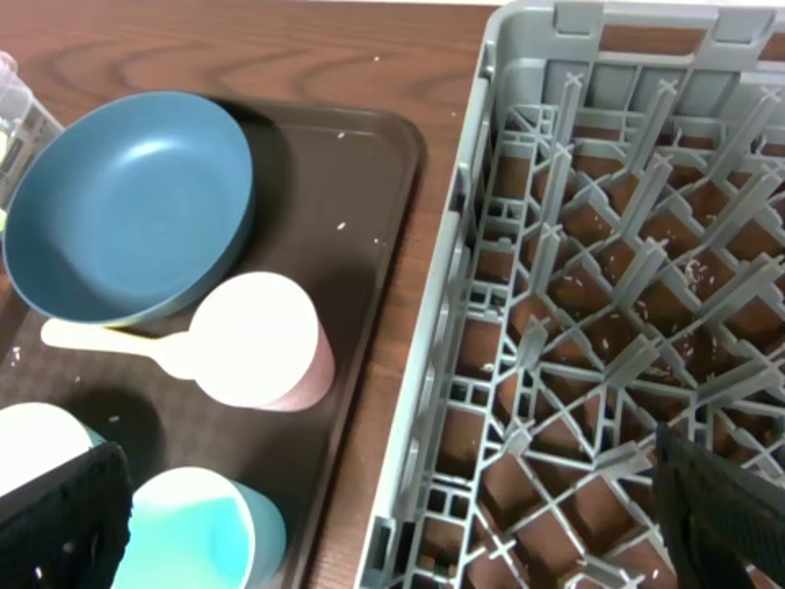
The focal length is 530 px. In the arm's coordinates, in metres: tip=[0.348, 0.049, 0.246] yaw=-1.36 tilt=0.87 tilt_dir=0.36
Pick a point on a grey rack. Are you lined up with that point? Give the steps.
Grey rack: pixel (668, 285)
Where the gripper would land if it went straight down: (450, 519)
Error right in the picture ≈ 0.147 m
Error up in the picture ≈ 0.142 m
Picture right, in the arm's axes = (cos(yaw), sin(yaw)) = (cos(-1.36), sin(-1.36)) = (0.209, -0.978)
Picture up, in the arm's axes = (-sin(yaw), cos(yaw)) = (0.978, 0.209)
Move = error right * picture right + error up * picture up = 0.147 * (0.209, -0.978) + 0.142 * (0.978, 0.209) = (0.170, -0.114) m
New position = tip + move = (0.348, 0.049) + (0.170, -0.114) = (0.518, -0.065) m
Length of the move = sqrt(0.170^2 + (-0.114)^2) = 0.205 m
Lined up (within 0.02 m)? 0.205 >= 0.02, so no
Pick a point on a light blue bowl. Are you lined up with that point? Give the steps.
Light blue bowl: pixel (130, 211)
Where the gripper would land if it went straight down: (450, 519)
Error right in the picture ≈ -0.260 m
Error up in the picture ≈ 0.238 m
Picture right, in the arm's axes = (cos(yaw), sin(yaw)) = (cos(-1.36), sin(-1.36)) = (0.209, -0.978)
Picture up, in the arm's axes = (-sin(yaw), cos(yaw)) = (0.978, 0.209)
Move = error right * picture right + error up * picture up = -0.260 * (0.209, -0.978) + 0.238 * (0.978, 0.209) = (0.178, 0.304) m
New position = tip + move = (0.348, 0.049) + (0.178, 0.304) = (0.526, 0.353) m
Length of the move = sqrt(0.178^2 + 0.304^2) = 0.352 m
Lined up (within 0.02 m)? 0.352 >= 0.02, so no
